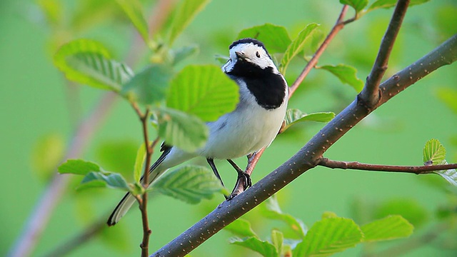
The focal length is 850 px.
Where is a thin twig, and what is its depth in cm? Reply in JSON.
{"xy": [295, 86], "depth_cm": 52.6}
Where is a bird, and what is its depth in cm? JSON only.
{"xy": [237, 122], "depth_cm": 57.1}
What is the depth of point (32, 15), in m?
0.735
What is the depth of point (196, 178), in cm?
38.2
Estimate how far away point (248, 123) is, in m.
0.568
